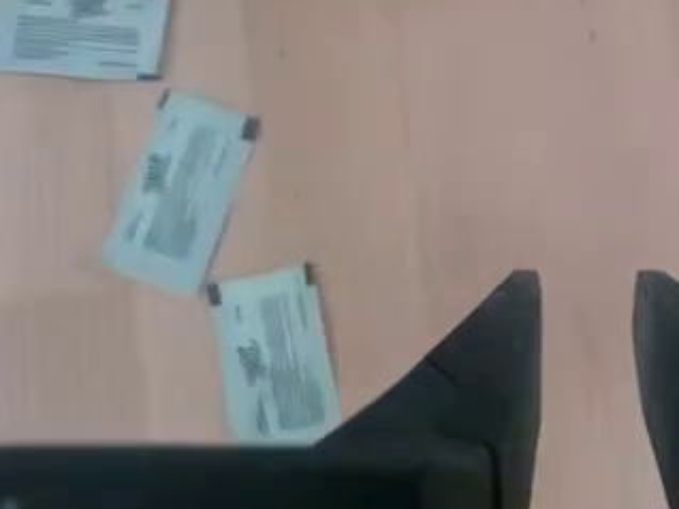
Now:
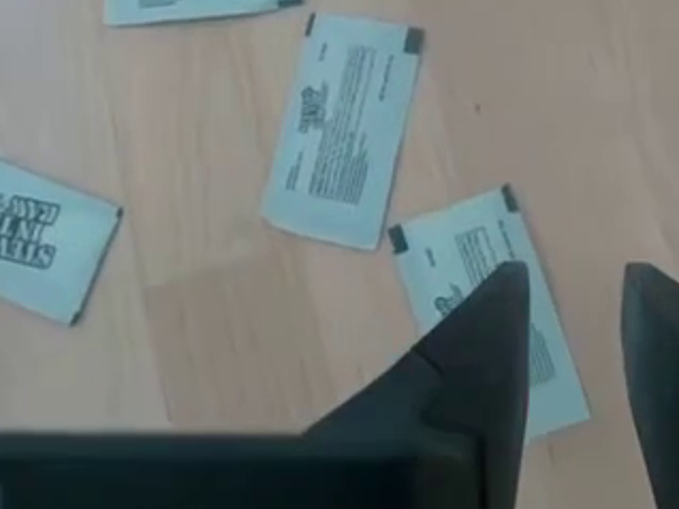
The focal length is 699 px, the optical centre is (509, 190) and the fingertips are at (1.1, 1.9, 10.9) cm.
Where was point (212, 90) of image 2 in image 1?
[70, 143]
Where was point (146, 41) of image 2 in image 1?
[15, 88]
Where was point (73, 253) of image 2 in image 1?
out of view
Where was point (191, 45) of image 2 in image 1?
[56, 100]
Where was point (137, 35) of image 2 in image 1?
[8, 81]
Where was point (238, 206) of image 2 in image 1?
[82, 247]
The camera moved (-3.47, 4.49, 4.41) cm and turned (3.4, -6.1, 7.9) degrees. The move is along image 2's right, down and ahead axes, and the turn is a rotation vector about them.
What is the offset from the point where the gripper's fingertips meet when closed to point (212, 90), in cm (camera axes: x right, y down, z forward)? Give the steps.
In image 1: (70, 143)
Lens distortion: small
With the camera's turn undone = (70, 143) rotated by (-3.4, 6.1, -7.9) degrees = (168, 238)
Disparity in y = 238 - 90 = 148 px
Pixels from centre = 238 - 190 = 48 px
Depth = (focal length · move down - pixels from centre · move ahead) / disparity = (699 · 4.49 - 48 · 4.41) / 148 = (3138.51 - 211.68) / 148 = 2926.83 / 148 = 19.8 cm
Right of the camera = (x - centre x) · depth / focal length = (212 - 509) · 19.8 / 699 = -8.4 cm
Down from the camera = (y - centre y) · depth / focal length = (90 - 190) · 19.8 / 699 = -2.8 cm
From the fingertips = (right, down, depth) - fingertips = (-8.4, -2.8, 19.8) - (1.1, 1.9, 10.9) = (-9.5, -4.7, 8.9) cm
Between the fingers? no
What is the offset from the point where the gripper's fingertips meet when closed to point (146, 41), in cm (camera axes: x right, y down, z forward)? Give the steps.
In image 1: (15, 88)
Lens distortion: small
With the camera's turn undone = (15, 88) rotated by (-3.4, 6.1, -7.9) degrees = (115, 194)
Disparity in y = 194 - 41 = 153 px
Pixels from centre = 194 - 190 = 4 px
Depth = (focal length · move down - pixels from centre · move ahead) / disparity = (699 · 4.49 - 4 · 4.41) / 153 = (3138.51 - 17.64) / 153 = 3120.87 / 153 = 20.4 cm
Right of the camera = (x - centre x) · depth / focal length = (146 - 509) · 20.4 / 699 = -10.6 cm
Down from the camera = (y - centre y) · depth / focal length = (41 - 190) · 20.4 / 699 = -4.3 cm
From the fingertips = (right, down, depth) - fingertips = (-10.6, -4.3, 20.4) - (1.1, 1.9, 10.9) = (-11.7, -6.2, 9.5) cm
Between the fingers? no
